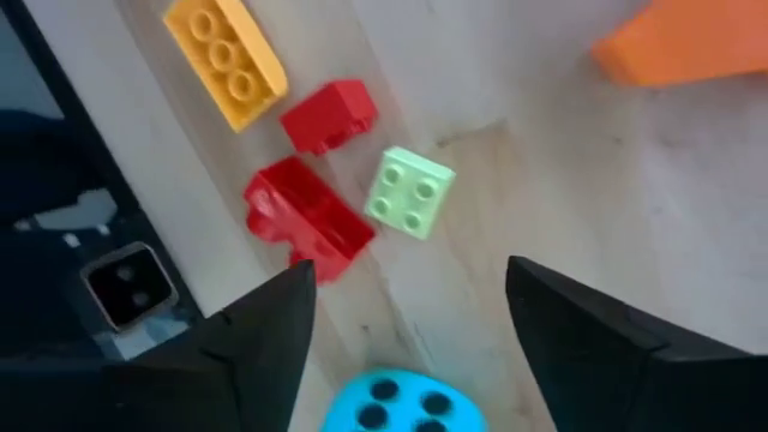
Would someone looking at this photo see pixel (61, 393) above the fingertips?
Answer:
no
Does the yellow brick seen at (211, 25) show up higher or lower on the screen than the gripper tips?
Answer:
higher
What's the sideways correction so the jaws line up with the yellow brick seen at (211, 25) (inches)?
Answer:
left by 3.5
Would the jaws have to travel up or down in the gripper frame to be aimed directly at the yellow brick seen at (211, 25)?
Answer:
up
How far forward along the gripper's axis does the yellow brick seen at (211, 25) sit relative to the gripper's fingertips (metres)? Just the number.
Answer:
0.102
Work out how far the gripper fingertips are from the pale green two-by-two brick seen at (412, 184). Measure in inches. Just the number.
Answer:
2.9
